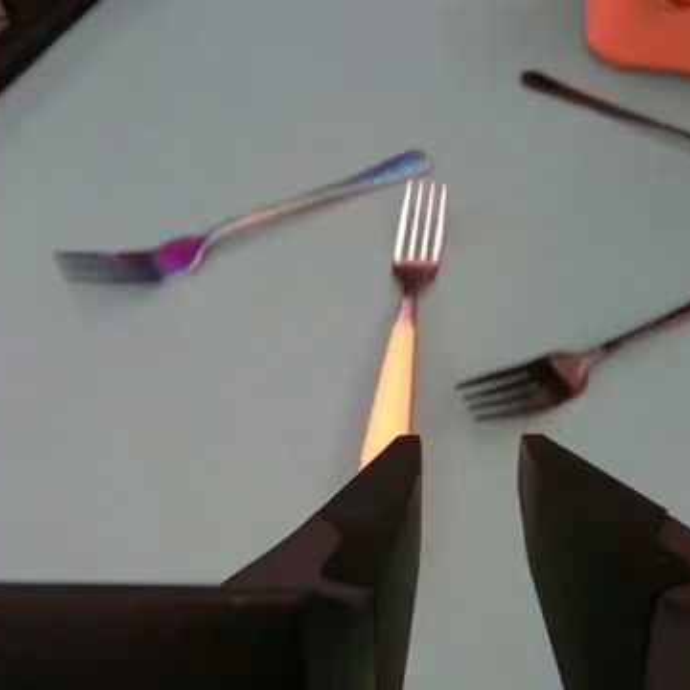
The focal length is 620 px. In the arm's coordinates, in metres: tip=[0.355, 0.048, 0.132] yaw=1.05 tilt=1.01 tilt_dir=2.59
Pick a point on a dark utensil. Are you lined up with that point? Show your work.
Dark utensil: pixel (529, 386)
Spot straight below the gripper: (419, 644)
Gap right in the image ≈ 0.049 m
Gap up in the image ≈ 0.107 m
Image right, in the arm's axes = (cos(yaw), sin(yaw)) = (cos(1.05), sin(1.05)) = (0.498, 0.867)
Image up, in the arm's axes = (-sin(yaw), cos(yaw)) = (-0.867, 0.498)
Move = gap right · image right + gap up · image up = 0.049 · (0.498, 0.867) + 0.107 · (-0.867, 0.498) = (-0.068, 0.096) m
Target = tip + move = (0.355, 0.048) + (-0.068, 0.096) = (0.287, 0.144) m
Distance to move = √((-0.068)² + 0.096²) = 0.118 m
Lined up (within 0.02 m)? 0.118 ≥ 0.02, so no
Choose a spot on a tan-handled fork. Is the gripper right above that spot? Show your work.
Tan-handled fork: pixel (424, 209)
Spot straight below the gripper: (419, 644)
Gap right in the image ≈ 0.003 m
Gap up in the image ≈ 0.221 m
Image right, in the arm's axes = (cos(yaw), sin(yaw)) = (cos(1.05), sin(1.05)) = (0.498, 0.867)
Image up, in the arm's axes = (-sin(yaw), cos(yaw)) = (-0.867, 0.498)
Move = gap right · image right + gap up · image up = 0.003 · (0.498, 0.867) + 0.221 · (-0.867, 0.498) = (-0.190, 0.113) m
Target = tip + move = (0.355, 0.048) + (-0.190, 0.113) = (0.165, 0.161) m
Distance to move = √((-0.190)² + 0.113²) = 0.221 m
Lined up (within 0.02 m)? 0.221 ≥ 0.02, so no
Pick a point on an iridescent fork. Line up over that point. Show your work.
Iridescent fork: pixel (163, 261)
Spot straight below the gripper: (419, 644)
Gap right in the image ≈ -0.127 m
Gap up in the image ≈ 0.171 m
Image right, in the arm's axes = (cos(yaw), sin(yaw)) = (cos(1.05), sin(1.05)) = (0.498, 0.867)
Image up, in the arm's axes = (-sin(yaw), cos(yaw)) = (-0.867, 0.498)
Move = gap right · image right + gap up · image up = -0.127 · (0.498, 0.867) + 0.171 · (-0.867, 0.498) = (-0.212, -0.025) m
Target = tip + move = (0.355, 0.048) + (-0.212, -0.025) = (0.143, 0.023) m
Distance to move = √((-0.212)² + (-0.025)²) = 0.213 m
Already lined up (within 0.02 m)? 0.213 ≥ 0.02, so no
